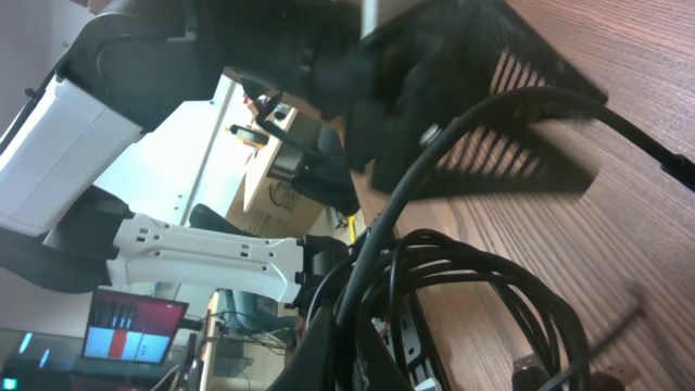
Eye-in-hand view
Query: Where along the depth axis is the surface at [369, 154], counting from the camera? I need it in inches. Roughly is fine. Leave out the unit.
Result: 6
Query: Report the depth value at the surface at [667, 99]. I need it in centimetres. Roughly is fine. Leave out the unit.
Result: 28
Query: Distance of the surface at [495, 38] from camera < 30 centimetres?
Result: Yep
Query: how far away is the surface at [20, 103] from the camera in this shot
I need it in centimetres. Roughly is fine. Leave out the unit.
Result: 22
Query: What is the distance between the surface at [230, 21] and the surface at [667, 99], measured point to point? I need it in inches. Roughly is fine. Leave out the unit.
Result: 13
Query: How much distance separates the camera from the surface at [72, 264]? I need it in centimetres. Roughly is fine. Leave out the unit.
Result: 32
